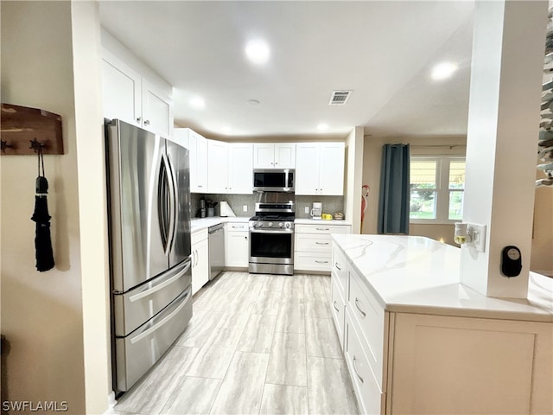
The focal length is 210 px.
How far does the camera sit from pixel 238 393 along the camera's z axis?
1423 mm

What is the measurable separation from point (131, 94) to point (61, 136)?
2.41ft

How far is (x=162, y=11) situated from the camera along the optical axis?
1255 millimetres

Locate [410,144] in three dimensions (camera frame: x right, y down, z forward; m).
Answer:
(2.74, -1.28, 4.36)

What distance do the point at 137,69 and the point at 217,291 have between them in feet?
8.58

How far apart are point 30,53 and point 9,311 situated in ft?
4.47

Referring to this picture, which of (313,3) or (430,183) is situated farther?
(430,183)

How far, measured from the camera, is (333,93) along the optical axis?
226 centimetres

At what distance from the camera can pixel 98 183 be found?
1228 millimetres

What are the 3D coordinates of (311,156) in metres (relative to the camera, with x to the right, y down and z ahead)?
(0.63, -0.91, 3.83)

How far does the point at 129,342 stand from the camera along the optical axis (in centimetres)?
137

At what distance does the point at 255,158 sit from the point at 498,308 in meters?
3.59

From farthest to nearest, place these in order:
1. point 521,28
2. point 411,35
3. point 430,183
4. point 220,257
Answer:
point 430,183 → point 220,257 → point 411,35 → point 521,28

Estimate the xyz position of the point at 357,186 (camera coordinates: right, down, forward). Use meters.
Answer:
(1.30, -0.34, 3.45)

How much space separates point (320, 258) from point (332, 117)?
2206 millimetres

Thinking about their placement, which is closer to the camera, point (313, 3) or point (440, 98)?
point (313, 3)

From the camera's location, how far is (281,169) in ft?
12.6

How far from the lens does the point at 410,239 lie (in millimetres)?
2031

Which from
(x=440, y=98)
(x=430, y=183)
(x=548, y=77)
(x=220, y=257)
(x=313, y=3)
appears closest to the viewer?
(x=313, y=3)

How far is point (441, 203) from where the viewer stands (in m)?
4.43

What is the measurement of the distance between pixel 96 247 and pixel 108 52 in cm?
126

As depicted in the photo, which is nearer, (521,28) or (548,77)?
(521,28)

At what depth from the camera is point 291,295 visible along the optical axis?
9.44ft
